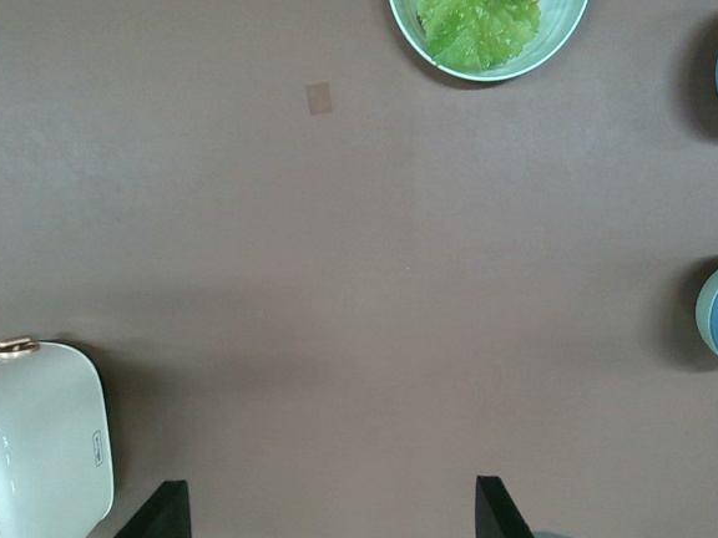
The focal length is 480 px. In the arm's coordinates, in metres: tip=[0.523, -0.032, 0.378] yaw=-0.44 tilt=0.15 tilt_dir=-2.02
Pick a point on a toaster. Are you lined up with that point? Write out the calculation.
Toaster: at (39, 485)
Spot straight below the gripper: (356, 280)
Error right in the picture ≈ -0.295 m
Error up in the picture ≈ -0.161 m
Picture right, in the arm's axes = (cos(yaw), sin(yaw)) = (cos(-0.44), sin(-0.44)) = (0.905, -0.426)
Picture up, in the arm's axes = (-sin(yaw), cos(yaw)) = (0.426, 0.905)
Move = error right × picture right + error up × picture up = -0.295 × (0.905, -0.426) + (-0.161) × (0.426, 0.905) = (-0.336, -0.020) m
New position = tip + move = (0.523, -0.032) + (-0.336, -0.020) = (0.187, -0.052) m
Length of the move = √((-0.336)² + (-0.020)²) = 0.337 m
Lined up (within 0.02 m)? 0.337 ≥ 0.02, so no
